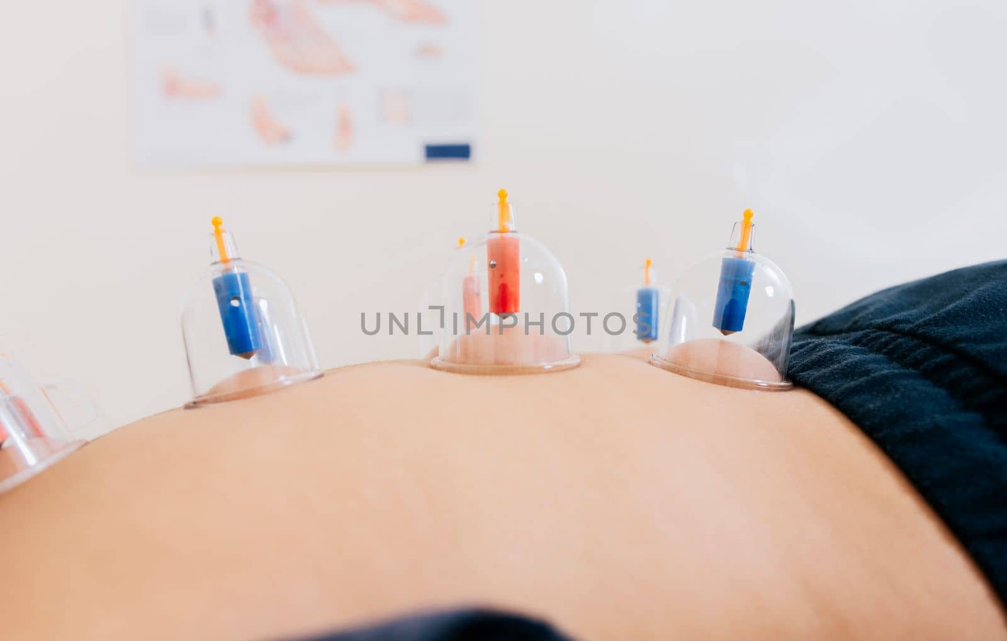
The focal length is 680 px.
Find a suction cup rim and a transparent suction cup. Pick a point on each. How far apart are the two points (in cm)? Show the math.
Suction cup rim: at (506, 368), depth ≈ 24.7 cm
Transparent suction cup: at (241, 330), depth ≈ 26.1 cm
Offset across the image ≈ 10.2 cm
Depth offset = 26.1 - 24.7 = 1.4 cm
Straight-line distance = sqrt(offset across the image^2 + depth offset^2) = sqrt(10.2^2 + 1.4^2) = 10.3 cm
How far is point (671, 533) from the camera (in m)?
0.163
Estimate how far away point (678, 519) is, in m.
0.166
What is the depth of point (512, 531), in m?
0.158
